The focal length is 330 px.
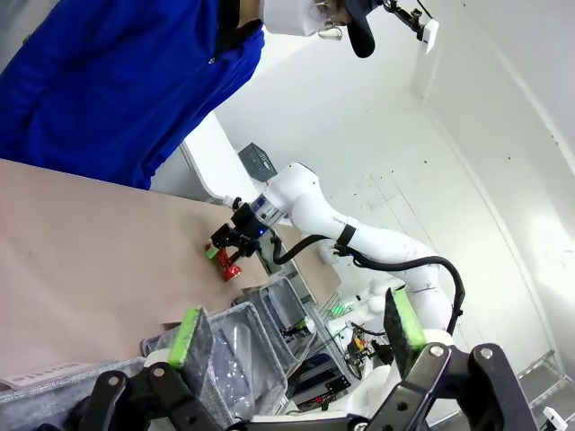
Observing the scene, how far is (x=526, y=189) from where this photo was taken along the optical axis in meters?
2.21

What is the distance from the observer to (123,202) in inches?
25.60

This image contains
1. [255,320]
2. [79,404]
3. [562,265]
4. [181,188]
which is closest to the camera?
[79,404]

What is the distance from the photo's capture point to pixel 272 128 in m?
3.14

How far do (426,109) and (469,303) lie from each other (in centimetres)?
221.8

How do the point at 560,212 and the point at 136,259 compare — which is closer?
the point at 136,259

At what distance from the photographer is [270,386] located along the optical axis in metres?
0.68

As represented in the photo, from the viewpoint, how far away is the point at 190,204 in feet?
3.10

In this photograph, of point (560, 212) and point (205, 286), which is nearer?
point (205, 286)

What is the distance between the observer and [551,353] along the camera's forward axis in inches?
108.91

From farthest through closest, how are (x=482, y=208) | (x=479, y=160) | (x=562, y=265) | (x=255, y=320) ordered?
(x=482, y=208) → (x=479, y=160) → (x=562, y=265) → (x=255, y=320)

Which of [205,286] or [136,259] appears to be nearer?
[136,259]

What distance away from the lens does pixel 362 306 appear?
220.2cm

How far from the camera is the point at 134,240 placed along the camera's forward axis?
620 millimetres

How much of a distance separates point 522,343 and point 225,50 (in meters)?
4.13

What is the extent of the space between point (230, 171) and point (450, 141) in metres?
2.65

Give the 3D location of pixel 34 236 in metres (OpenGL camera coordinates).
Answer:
(-0.383, -0.025, -0.389)

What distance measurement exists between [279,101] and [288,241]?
4.343ft

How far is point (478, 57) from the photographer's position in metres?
1.80

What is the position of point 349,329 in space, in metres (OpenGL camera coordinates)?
(0.434, -0.757, -2.161)

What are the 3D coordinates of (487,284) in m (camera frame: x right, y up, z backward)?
(2.208, -0.706, -3.097)

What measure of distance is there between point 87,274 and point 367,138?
3.42m

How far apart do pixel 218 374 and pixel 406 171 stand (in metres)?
3.23
